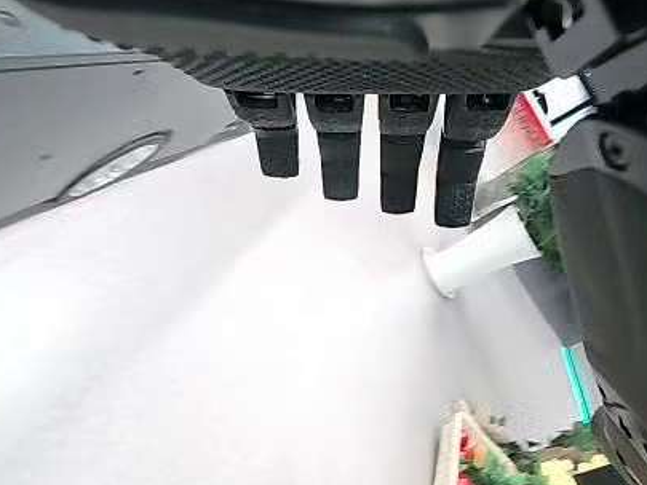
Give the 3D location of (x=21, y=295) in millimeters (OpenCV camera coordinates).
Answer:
(-393, 70, 670)

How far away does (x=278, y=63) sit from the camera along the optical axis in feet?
0.243

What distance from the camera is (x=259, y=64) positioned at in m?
0.076

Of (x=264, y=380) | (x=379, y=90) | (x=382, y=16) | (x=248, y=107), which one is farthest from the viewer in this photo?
(x=264, y=380)

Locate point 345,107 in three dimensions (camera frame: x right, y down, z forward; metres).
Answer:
(0.007, -0.039, 0.138)

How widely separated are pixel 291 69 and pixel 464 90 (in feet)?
0.090

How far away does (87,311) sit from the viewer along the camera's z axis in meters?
0.728

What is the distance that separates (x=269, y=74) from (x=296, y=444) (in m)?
0.936

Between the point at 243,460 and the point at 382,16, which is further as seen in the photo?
the point at 243,460

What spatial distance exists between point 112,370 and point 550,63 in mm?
762

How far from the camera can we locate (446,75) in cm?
7.1

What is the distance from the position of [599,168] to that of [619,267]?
0.046 feet

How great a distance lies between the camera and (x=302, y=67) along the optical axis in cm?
7.5

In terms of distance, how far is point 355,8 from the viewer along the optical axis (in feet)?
0.178

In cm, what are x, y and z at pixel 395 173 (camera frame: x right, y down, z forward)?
(2.6, -2.5, 17.1)

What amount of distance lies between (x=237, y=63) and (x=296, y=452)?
934mm

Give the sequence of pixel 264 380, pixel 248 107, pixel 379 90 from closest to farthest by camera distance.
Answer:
pixel 379 90, pixel 248 107, pixel 264 380

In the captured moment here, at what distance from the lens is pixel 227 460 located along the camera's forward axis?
31.09 inches

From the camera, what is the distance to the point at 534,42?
0.058 metres

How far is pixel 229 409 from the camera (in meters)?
0.840

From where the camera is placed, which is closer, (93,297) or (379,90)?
(379,90)

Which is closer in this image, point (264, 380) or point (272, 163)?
point (272, 163)
